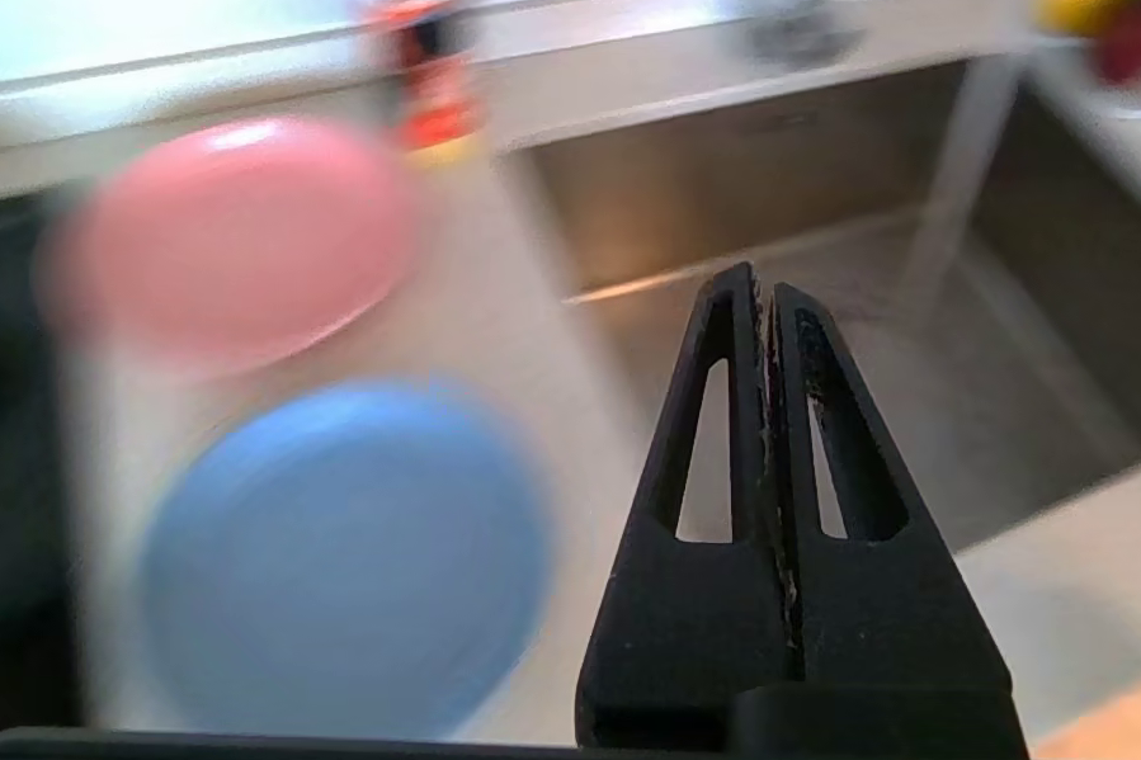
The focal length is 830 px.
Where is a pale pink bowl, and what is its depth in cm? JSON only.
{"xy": [235, 246], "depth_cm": 57.1}
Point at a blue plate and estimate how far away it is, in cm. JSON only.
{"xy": [343, 579], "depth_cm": 44.2}
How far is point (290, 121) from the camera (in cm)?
61.7
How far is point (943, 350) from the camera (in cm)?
85.1
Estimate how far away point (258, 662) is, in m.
0.410
